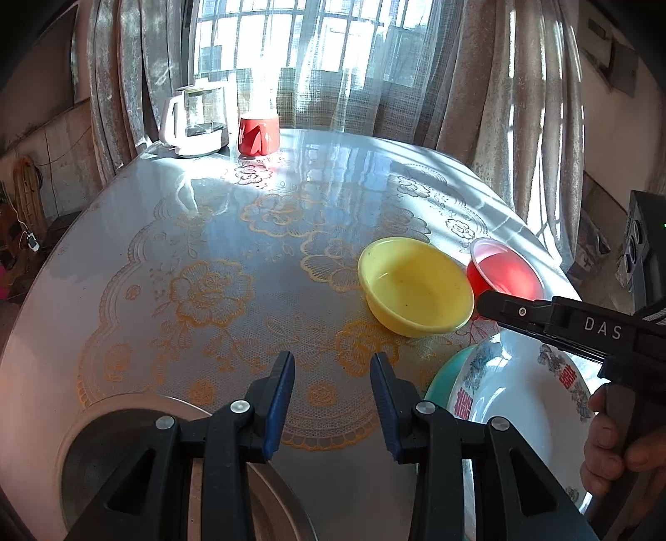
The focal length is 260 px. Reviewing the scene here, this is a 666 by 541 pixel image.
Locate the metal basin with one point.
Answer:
(125,420)

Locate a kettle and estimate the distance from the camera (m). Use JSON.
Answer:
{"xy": [196, 121], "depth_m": 0.435}

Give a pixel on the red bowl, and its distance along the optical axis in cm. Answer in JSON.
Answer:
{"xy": [506, 277], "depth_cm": 28.6}

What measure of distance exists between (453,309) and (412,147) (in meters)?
0.653

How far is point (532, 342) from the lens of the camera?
0.183 metres

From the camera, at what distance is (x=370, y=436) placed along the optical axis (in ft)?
0.551

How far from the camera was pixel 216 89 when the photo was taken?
37.8 centimetres

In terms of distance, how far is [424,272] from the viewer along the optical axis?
10.45 inches

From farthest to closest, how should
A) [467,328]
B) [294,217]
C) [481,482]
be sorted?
[294,217] → [467,328] → [481,482]

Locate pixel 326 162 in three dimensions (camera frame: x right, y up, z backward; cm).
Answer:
(-0.9, 26.1, -47.8)

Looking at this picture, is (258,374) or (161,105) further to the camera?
(161,105)

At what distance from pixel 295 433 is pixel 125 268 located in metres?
0.267

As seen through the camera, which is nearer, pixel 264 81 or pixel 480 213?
pixel 480 213

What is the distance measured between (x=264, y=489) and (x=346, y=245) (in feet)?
0.871

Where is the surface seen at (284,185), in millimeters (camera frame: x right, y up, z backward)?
(-77, 171, -390)

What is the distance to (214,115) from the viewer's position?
1.445 feet

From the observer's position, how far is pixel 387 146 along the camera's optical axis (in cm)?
63.5

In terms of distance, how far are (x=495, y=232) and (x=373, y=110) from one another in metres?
0.752

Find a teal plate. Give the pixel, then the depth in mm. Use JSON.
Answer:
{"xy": [443, 375], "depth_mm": 192}

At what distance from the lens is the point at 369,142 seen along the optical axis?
62.8cm

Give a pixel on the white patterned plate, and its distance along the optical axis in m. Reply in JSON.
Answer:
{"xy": [516, 412], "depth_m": 0.164}

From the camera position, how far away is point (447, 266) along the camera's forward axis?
25.1cm

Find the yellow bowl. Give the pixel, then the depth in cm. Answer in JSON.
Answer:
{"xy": [416, 287], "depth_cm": 26.9}
